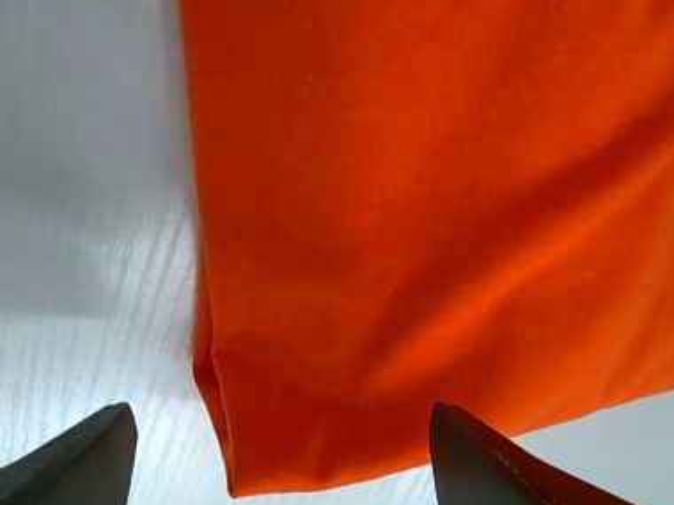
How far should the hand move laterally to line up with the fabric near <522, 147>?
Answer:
My estimate is 2.3 in to the right.
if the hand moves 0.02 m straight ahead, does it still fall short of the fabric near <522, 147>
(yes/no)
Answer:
yes
